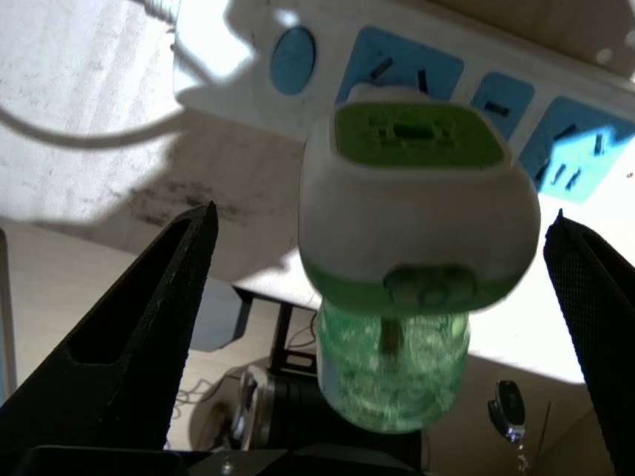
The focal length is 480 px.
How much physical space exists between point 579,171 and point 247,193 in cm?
12.6

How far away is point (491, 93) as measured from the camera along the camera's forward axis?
0.489 feet

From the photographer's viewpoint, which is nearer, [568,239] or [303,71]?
[568,239]

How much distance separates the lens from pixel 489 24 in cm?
16.1

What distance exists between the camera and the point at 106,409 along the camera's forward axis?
7.0 cm

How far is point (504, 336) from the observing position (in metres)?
0.250

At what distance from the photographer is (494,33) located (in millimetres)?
146

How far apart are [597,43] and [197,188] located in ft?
0.519

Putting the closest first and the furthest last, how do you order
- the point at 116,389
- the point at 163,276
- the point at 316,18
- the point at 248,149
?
the point at 116,389
the point at 163,276
the point at 316,18
the point at 248,149

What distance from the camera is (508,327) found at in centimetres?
24.6

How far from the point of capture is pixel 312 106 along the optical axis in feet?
0.504

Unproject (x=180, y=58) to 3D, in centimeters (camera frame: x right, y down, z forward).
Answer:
(-4.2, -5.5, 15.0)

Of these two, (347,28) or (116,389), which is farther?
(347,28)

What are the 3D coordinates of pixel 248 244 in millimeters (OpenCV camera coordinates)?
(-30, 3, 214)

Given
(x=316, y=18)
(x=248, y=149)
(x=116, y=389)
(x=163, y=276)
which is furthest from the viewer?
(x=248, y=149)

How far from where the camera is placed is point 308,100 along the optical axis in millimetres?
153

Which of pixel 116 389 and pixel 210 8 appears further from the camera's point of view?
pixel 210 8

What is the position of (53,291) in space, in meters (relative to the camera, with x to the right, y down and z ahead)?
(-0.642, 0.131, 1.203)

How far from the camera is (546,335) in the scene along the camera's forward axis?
249mm

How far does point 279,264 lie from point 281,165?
0.165ft

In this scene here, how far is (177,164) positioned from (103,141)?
0.091 ft

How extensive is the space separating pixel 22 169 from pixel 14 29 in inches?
2.10

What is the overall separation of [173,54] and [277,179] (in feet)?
0.205
